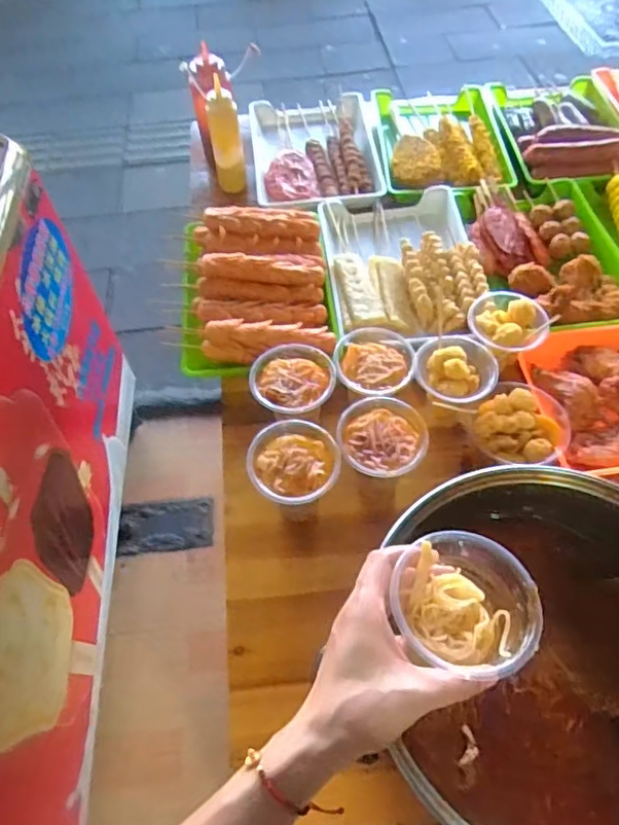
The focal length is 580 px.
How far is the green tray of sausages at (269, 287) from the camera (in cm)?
81.4
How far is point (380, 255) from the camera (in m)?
0.829
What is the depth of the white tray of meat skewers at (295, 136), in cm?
102.8
